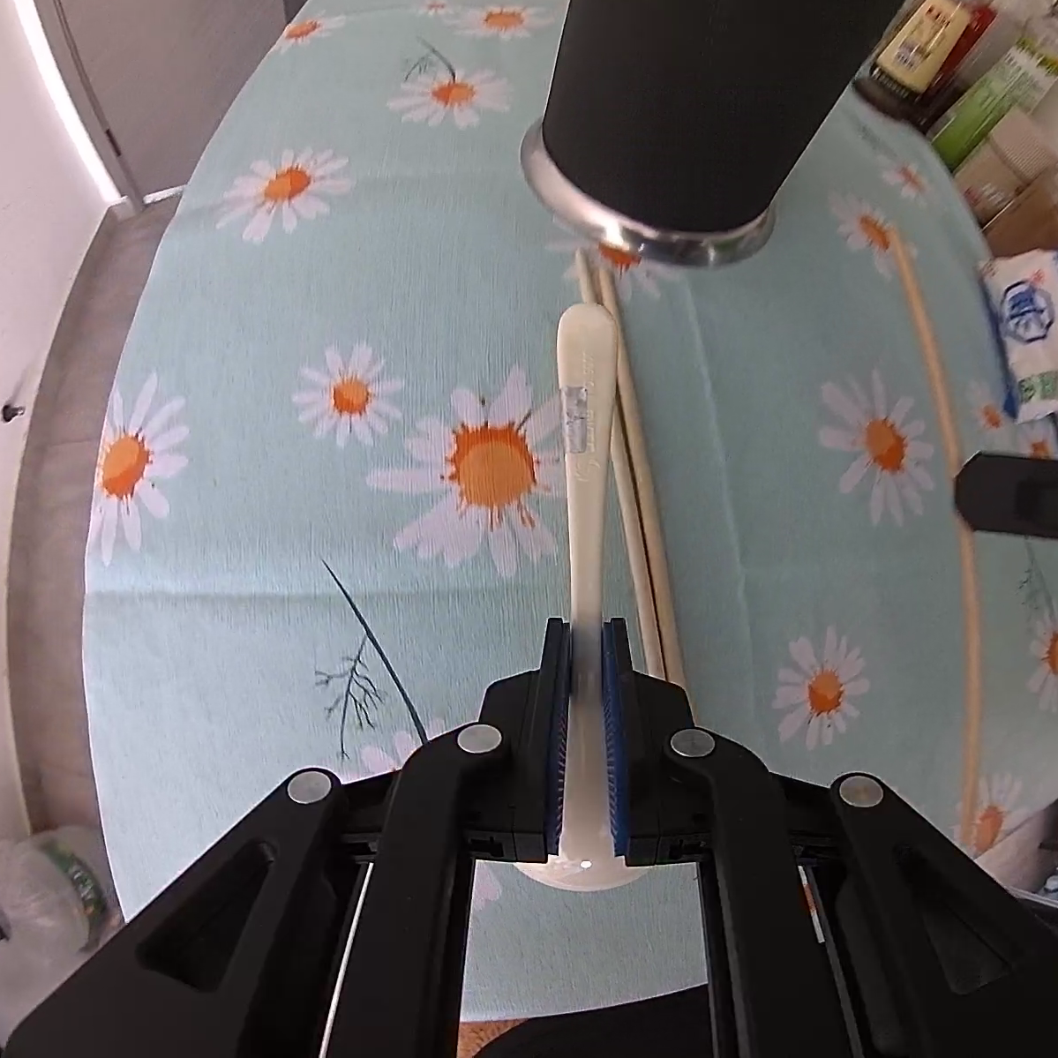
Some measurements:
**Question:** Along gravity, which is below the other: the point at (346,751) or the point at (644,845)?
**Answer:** The one that's lower is the point at (346,751).

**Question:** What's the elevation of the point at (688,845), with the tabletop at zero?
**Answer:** The point at (688,845) is 8.7cm above the tabletop.

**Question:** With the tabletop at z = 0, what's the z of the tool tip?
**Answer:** The fingertips are 2.7cm off the tabletop.

